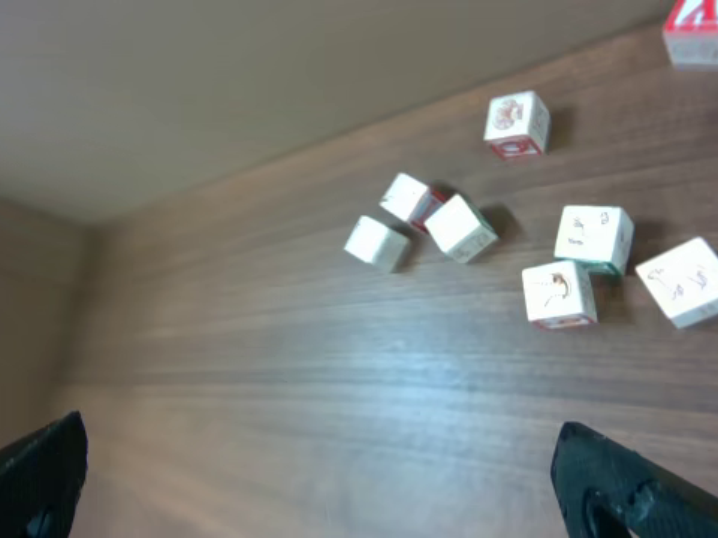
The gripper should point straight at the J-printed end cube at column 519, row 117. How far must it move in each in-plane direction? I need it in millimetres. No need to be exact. 125 millimeters to the right, then 31 millimeters up
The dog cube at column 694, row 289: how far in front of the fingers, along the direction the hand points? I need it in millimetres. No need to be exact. 127 millimeters
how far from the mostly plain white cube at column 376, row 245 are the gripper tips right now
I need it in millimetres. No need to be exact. 273 millimeters
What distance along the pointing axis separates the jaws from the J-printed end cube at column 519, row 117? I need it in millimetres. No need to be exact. 248 millimeters
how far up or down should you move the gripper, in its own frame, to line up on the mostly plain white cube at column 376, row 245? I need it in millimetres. 64 millimeters down
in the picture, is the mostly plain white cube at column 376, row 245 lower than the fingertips no
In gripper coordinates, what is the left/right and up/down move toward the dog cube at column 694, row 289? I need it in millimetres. 172 millimeters to the right, then 30 millimeters down
